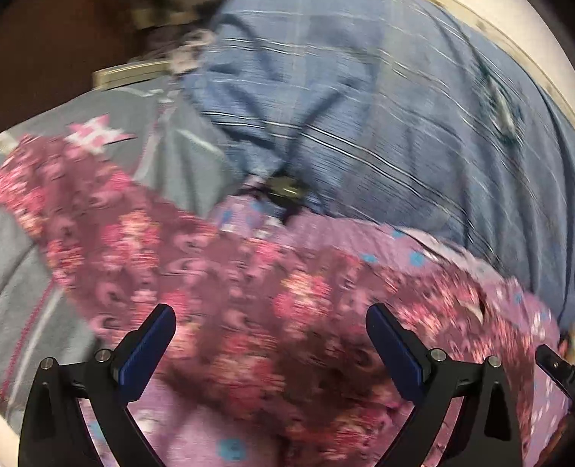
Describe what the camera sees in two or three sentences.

Several pieces of soft fabric lie rumpled together, with a dark red floral one across the middle and a blue one with pale lines behind it. A grey fabric is at the left, and lighter patterned fabric shows underneath. Black gripper fingers with small screws reach in from the bottom edge.

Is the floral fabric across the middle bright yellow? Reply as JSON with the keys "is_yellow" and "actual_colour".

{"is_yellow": false, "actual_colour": "dark red"}

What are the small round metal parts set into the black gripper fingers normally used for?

Fastening parts together

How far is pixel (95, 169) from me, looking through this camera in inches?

6.4

